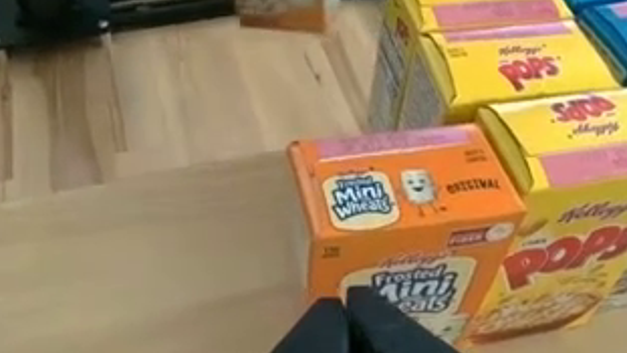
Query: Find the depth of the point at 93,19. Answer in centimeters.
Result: The camera is 65.8 cm from the point at 93,19.
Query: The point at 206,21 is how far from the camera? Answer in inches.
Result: Looks like 28.0 in.
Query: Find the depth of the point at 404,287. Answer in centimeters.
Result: Somewhere near 24.0 cm.
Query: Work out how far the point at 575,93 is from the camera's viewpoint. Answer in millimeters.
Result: I'd say 256 mm.
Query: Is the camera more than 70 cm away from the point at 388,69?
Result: No.
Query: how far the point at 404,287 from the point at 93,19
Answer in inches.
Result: Estimated: 20.9 in.
